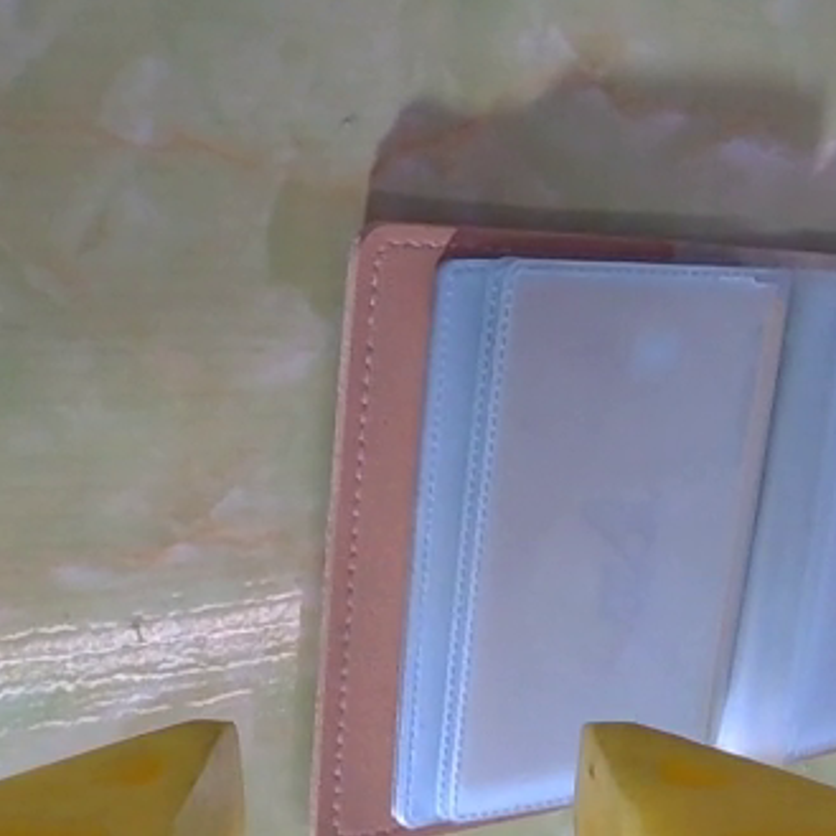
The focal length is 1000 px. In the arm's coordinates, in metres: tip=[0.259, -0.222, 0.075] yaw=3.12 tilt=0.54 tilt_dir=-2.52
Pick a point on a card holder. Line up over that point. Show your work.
Card holder: at (679, 514)
Going straight down, the gripper lands at: (229, 519)
Error right in the picture: about 0.076 m
Error up in the picture: about -0.005 m
Picture right, in the arm's axes = (cos(yaw), sin(yaw)) = (cos(3.12), sin(3.12)) = (-1.000, 0.022)
Picture up, in the arm's axes = (-sin(yaw), cos(yaw)) = (-0.022, -1.000)
Move = error right * picture right + error up * picture up = 0.076 * (-1.000, 0.022) + (-0.005) * (-0.022, -1.000) = (-0.076, 0.007) m
New position = tip + move = (0.259, -0.222) + (-0.076, 0.007) = (0.183, -0.215) m
Length of the move = sqrt((-0.076)^2 + 0.007^2) = 0.076 m
Lined up before moving (within 0.02 m)? 0.076 >= 0.02, so no
